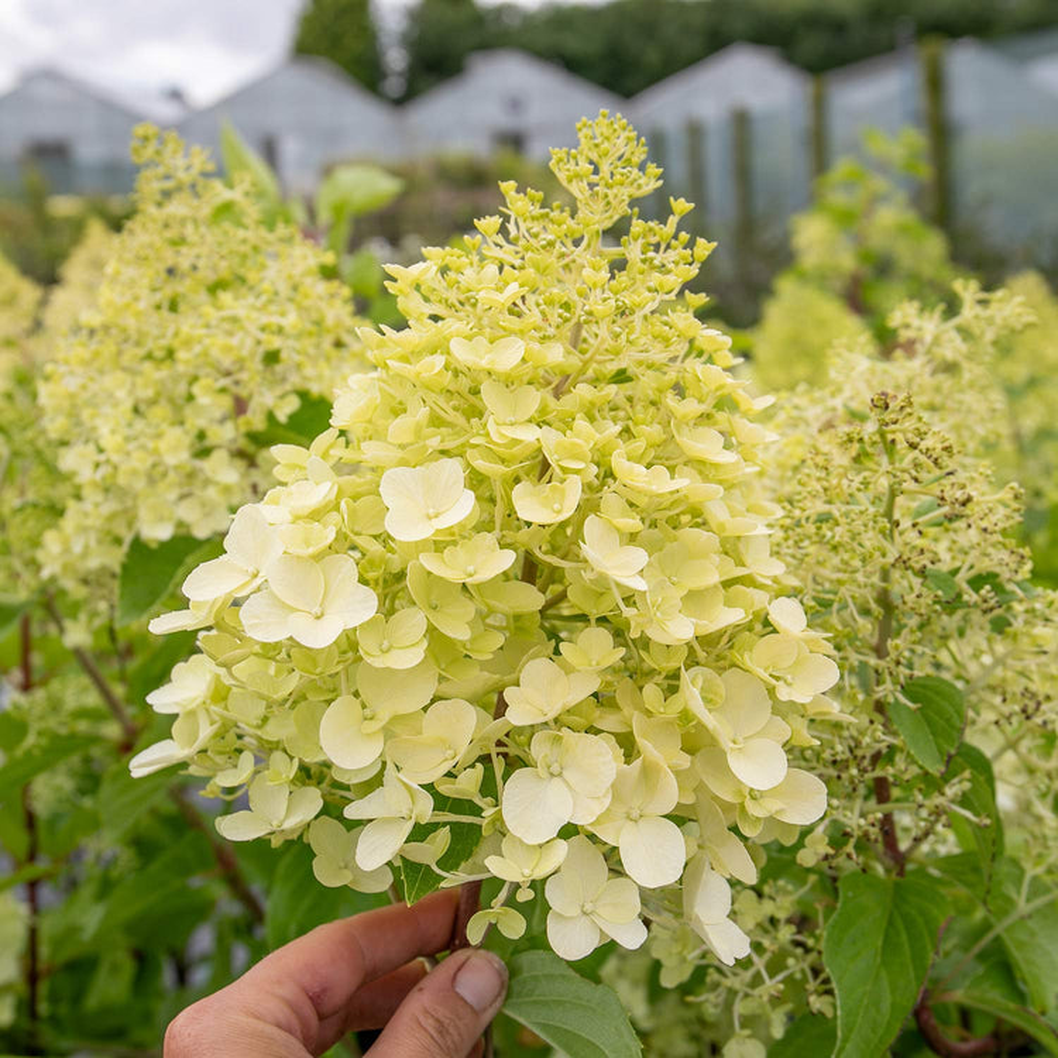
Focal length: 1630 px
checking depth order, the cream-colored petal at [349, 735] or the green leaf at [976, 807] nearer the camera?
cream-colored petal

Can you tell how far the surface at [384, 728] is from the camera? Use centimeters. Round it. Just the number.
38

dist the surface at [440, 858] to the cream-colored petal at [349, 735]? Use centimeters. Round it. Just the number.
4

